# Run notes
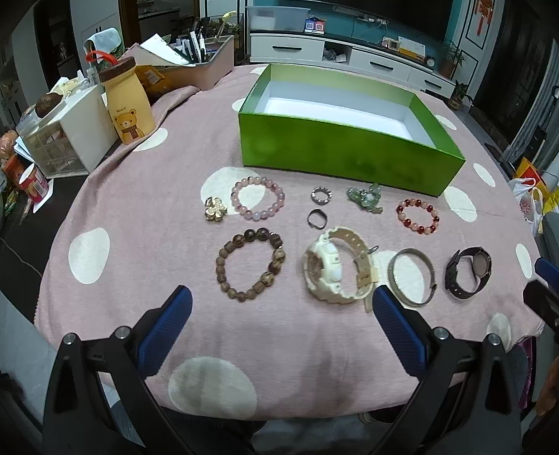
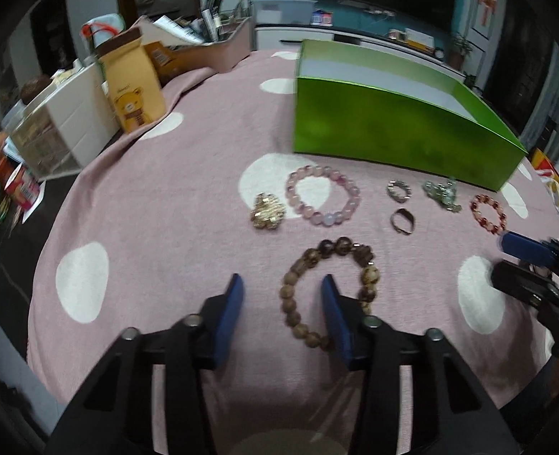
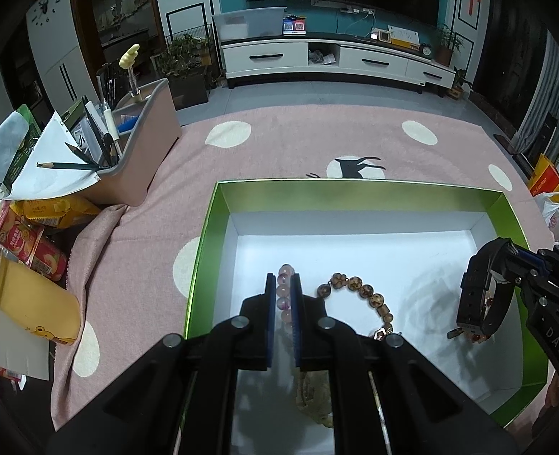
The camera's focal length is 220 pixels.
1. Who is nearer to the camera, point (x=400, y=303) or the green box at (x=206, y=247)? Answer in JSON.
{"estimate": "green box at (x=206, y=247)"}
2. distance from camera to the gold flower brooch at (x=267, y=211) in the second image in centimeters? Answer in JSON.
{"estimate_cm": 14.3}
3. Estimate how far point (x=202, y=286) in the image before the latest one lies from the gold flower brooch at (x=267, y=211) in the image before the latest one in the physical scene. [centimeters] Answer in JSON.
{"estimate_cm": 6.3}
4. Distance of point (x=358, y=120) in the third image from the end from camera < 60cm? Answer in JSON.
{"estimate": true}
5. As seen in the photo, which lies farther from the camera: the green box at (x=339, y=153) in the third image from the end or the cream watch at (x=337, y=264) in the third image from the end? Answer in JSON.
{"estimate": "green box"}
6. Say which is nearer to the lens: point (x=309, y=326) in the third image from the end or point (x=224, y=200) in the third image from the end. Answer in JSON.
{"estimate": "point (x=309, y=326) in the third image from the end"}
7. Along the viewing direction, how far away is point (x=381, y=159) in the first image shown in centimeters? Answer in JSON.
{"estimate_cm": 22.0}
